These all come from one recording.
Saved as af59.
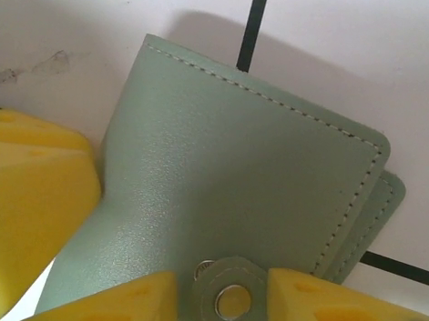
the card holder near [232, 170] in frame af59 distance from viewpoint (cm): 9
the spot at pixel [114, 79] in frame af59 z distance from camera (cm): 12
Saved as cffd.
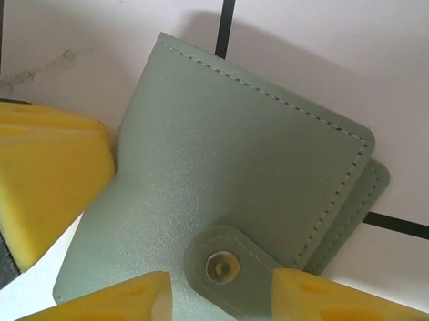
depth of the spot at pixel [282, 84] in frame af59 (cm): 10
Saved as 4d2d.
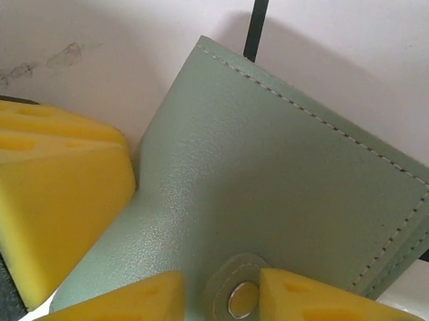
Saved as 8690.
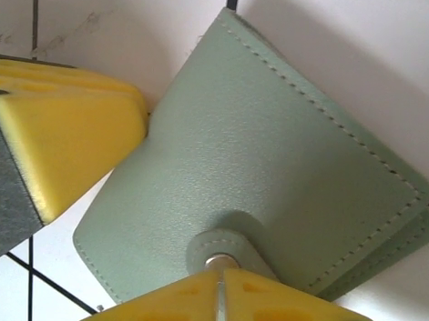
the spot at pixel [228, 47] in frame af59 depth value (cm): 11
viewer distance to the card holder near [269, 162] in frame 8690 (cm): 10
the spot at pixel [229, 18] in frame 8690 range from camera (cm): 10
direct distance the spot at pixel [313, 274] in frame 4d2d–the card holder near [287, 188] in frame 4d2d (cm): 2
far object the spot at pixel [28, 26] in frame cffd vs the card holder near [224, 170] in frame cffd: spot at pixel [28, 26] in frame cffd
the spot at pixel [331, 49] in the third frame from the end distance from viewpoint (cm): 11
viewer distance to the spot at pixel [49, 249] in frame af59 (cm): 9
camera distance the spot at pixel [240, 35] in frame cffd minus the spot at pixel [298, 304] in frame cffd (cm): 4
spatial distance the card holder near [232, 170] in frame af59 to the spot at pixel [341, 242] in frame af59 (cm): 3
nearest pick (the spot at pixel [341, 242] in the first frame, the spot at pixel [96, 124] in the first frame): spot at pixel [341, 242] in the first frame
